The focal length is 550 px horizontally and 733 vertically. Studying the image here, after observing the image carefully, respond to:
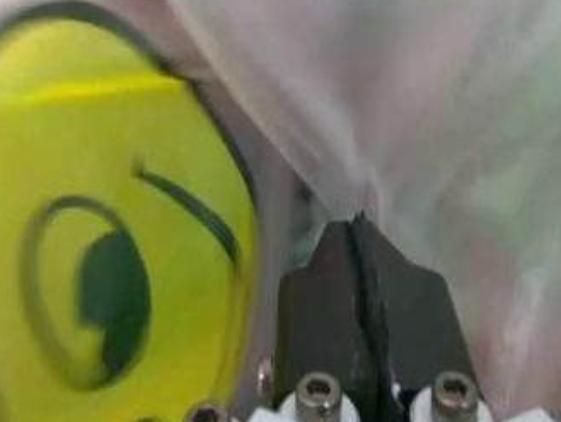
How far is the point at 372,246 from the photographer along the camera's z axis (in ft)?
0.41

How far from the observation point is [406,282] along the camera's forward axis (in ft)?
0.38

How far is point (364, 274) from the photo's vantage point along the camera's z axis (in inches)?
4.65

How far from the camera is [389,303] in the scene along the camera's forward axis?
111 mm
